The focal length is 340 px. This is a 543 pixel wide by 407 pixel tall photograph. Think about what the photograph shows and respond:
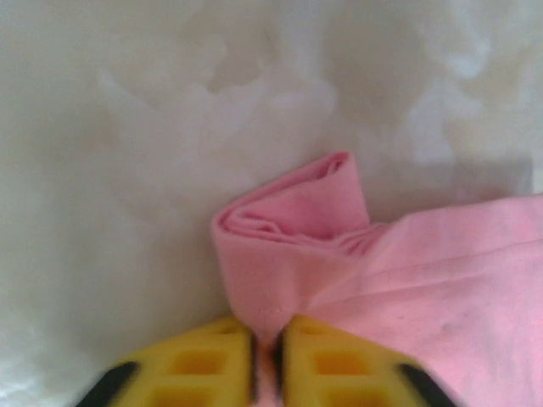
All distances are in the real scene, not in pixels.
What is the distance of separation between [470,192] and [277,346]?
3.63 inches

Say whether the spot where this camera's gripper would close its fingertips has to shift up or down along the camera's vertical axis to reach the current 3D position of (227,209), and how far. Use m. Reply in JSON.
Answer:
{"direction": "up", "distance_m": 0.033}

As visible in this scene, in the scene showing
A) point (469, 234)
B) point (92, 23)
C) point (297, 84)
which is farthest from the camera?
point (469, 234)

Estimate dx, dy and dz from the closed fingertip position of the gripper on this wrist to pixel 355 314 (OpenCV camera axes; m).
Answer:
(0.026, -0.002, 0.005)

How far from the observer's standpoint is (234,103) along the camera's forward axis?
0.08m

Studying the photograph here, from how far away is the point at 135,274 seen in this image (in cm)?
7.8

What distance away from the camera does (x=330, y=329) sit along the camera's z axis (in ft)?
0.26

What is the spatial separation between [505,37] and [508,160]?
44mm

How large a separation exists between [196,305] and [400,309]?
64mm

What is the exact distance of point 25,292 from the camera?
70 mm

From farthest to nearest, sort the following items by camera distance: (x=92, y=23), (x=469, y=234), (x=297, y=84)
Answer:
(x=469, y=234), (x=297, y=84), (x=92, y=23)

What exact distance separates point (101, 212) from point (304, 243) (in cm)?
4.9

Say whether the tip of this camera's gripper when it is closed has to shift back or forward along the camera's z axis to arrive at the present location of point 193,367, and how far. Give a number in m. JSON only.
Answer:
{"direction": "back", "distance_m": 0.022}

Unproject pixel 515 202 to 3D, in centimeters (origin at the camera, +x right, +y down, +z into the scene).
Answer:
(9.1, -0.1, 12.0)

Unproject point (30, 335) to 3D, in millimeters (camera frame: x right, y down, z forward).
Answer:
(-51, 28, 72)

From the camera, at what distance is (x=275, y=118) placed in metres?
0.09

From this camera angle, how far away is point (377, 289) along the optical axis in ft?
0.33

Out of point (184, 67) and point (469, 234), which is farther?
point (469, 234)

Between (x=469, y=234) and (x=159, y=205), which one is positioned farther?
(x=469, y=234)

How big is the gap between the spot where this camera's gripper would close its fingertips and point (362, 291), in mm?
29

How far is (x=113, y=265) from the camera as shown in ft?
0.25

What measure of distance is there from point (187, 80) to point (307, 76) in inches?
1.24

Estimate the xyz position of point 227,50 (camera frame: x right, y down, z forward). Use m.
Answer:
(-0.009, -0.036, 0.077)

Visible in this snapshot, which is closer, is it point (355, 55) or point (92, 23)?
point (92, 23)

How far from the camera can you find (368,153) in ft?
0.33

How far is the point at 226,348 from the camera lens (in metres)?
0.07
